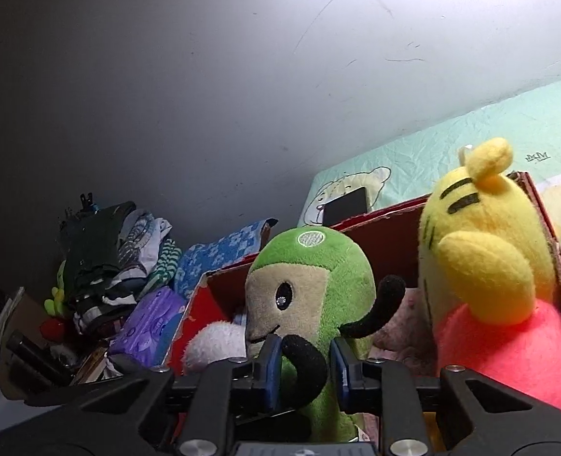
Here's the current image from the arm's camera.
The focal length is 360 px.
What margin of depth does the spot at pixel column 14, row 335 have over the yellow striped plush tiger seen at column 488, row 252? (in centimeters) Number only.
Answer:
59.0
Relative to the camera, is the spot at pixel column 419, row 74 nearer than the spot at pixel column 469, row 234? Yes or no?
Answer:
No
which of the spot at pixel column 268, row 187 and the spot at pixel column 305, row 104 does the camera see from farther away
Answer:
spot at pixel column 268, row 187
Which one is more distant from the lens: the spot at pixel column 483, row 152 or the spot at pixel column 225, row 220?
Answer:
spot at pixel column 225, row 220
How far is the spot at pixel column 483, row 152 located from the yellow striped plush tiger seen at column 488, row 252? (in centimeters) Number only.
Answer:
6.1
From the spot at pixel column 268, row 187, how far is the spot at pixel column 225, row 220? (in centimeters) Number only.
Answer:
15.5
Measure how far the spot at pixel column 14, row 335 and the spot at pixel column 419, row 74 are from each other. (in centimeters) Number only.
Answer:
106.7
